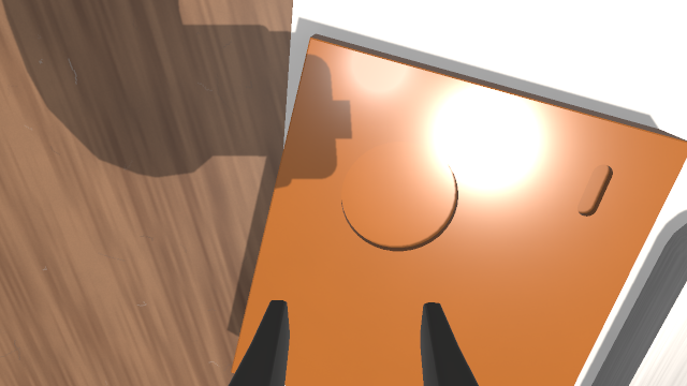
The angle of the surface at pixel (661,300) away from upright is 0°.
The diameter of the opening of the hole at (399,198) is 1.9 in.
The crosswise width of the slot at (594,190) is 0.3 in.
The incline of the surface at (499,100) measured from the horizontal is 0°.
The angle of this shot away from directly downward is 19°.
